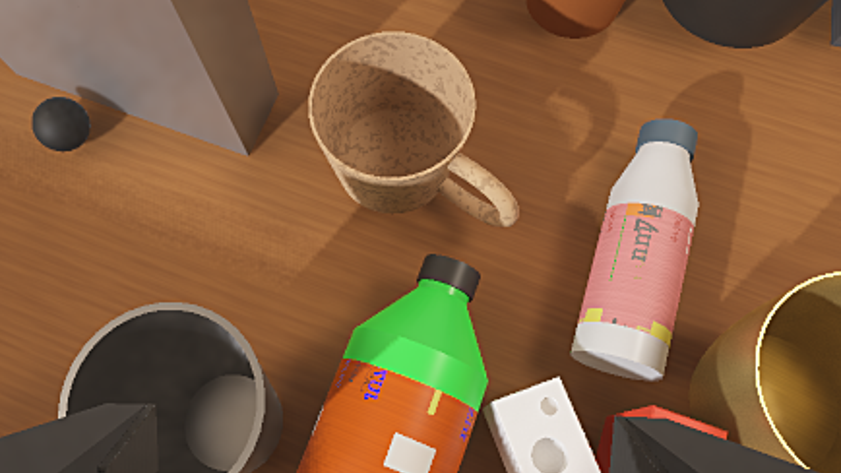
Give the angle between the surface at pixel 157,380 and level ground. 84 degrees.
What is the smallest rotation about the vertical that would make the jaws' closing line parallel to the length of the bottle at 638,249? 73 degrees.
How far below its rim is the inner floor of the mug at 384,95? 7 centimetres.
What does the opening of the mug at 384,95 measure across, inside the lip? 8 centimetres.
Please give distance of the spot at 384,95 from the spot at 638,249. 17 centimetres.
